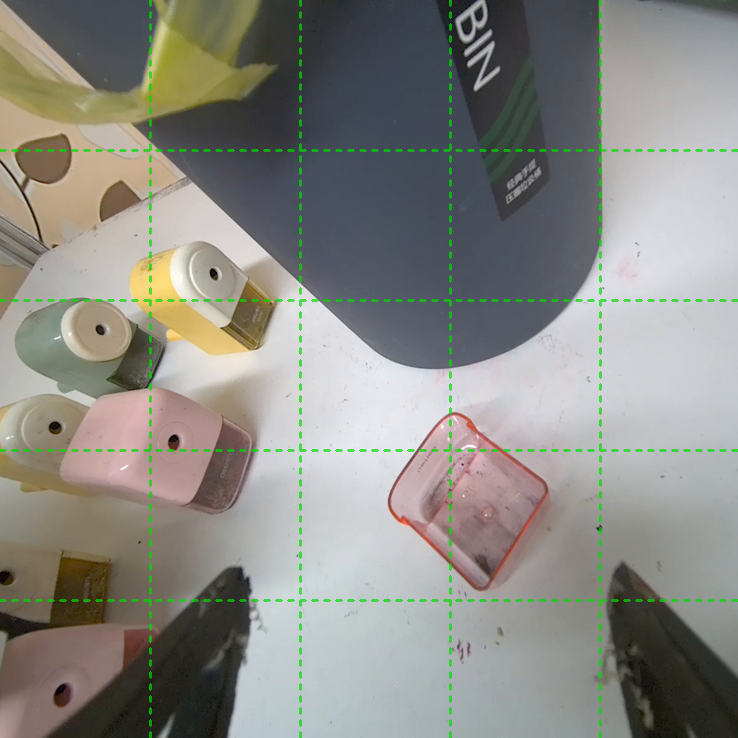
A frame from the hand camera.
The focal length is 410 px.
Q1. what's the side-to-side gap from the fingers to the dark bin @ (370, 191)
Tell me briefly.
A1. That's 2.2 cm to the left.

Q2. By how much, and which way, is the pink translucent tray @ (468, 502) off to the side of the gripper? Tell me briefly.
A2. That's 2.0 cm to the right.

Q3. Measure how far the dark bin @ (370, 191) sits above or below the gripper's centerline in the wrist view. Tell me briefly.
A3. Target offset 7.3 cm up.

